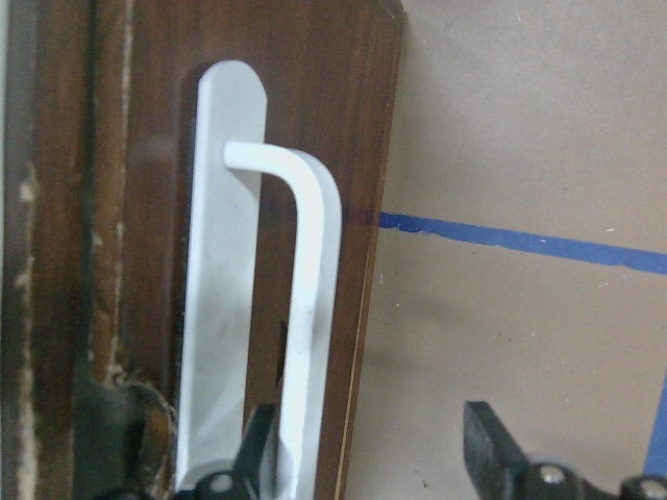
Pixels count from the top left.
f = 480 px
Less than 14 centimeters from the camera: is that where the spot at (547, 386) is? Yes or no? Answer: no
